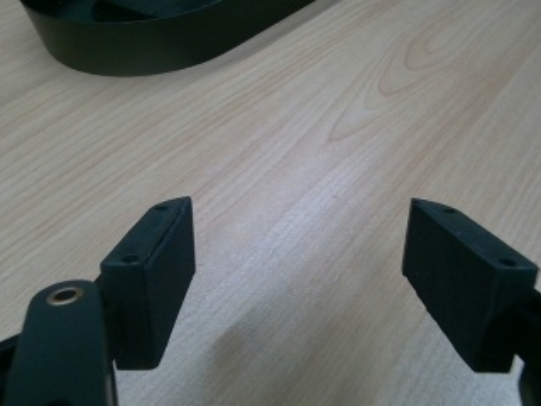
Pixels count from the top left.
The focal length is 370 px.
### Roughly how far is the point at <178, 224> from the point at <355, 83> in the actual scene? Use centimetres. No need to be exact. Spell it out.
Fifteen centimetres.

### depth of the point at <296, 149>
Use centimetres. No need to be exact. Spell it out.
Seventeen centimetres.

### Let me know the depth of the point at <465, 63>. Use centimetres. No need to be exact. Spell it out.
Twenty-one centimetres.

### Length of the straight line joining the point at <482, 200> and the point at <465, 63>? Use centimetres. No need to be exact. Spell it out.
Ten centimetres.

